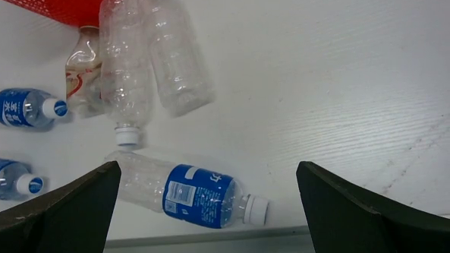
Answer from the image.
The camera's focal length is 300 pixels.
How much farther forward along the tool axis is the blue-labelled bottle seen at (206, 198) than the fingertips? approximately 2.7 inches
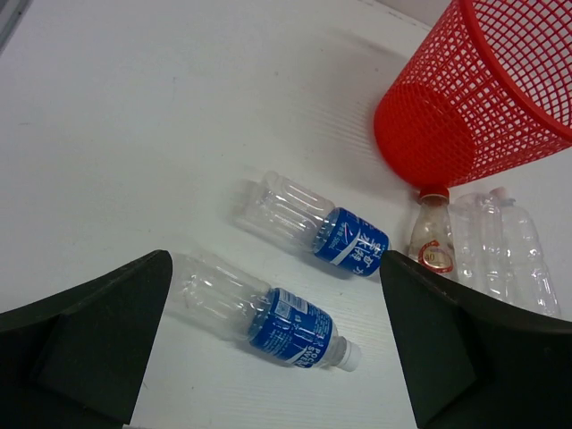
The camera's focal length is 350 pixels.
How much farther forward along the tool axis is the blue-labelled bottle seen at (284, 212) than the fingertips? approximately 7.7 inches
